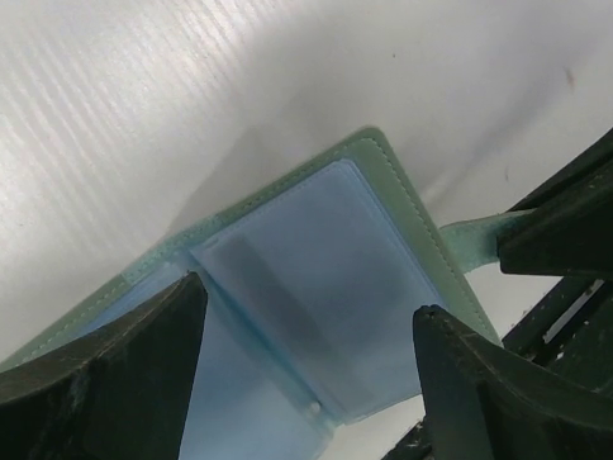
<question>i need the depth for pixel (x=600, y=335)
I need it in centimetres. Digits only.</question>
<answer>27.2</answer>
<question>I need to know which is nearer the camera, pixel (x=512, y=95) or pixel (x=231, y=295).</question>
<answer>pixel (x=231, y=295)</answer>
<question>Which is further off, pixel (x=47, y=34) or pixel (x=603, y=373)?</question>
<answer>pixel (x=603, y=373)</answer>
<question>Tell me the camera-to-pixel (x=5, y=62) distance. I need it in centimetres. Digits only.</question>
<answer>15.2</answer>
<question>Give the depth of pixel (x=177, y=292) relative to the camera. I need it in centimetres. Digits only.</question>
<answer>14.2</answer>
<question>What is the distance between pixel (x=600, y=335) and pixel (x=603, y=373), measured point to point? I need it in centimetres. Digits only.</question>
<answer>2.4</answer>
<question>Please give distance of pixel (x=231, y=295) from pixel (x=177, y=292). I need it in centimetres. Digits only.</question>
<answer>2.9</answer>
